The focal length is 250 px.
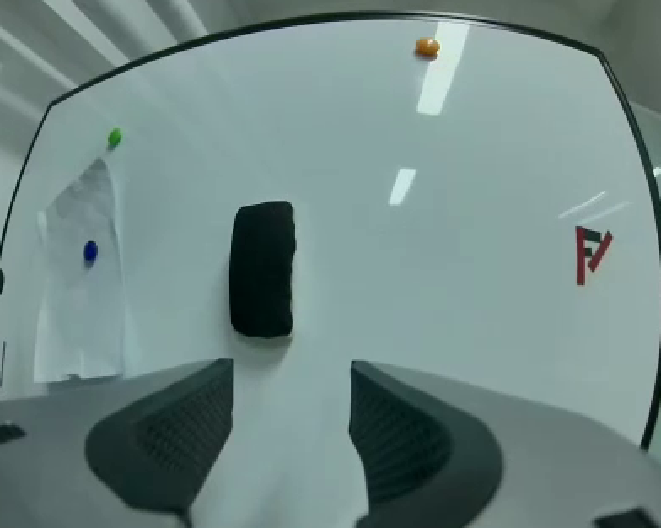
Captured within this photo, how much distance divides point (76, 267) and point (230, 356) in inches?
11.10

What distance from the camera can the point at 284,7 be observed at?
4.391 ft

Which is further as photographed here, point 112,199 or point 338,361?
point 112,199

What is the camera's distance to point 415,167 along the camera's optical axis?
0.765 ft

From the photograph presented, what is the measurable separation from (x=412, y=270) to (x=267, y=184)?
163 mm

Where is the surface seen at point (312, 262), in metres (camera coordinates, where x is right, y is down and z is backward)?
(-0.016, -0.001, -0.232)

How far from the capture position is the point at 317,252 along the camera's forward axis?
9.19 inches

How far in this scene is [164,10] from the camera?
395mm

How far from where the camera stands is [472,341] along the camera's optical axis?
0.21m

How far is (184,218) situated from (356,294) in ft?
0.67

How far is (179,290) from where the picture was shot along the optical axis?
24.3cm

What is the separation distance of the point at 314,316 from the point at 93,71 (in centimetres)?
118.9

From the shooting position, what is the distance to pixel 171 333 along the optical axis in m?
0.24

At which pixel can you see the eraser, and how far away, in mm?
(262, 270), 198 mm

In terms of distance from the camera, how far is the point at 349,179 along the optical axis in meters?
0.24

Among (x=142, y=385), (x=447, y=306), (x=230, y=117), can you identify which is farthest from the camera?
(x=230, y=117)

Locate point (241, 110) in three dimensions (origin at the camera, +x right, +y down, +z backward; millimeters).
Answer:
(-104, -187, -263)
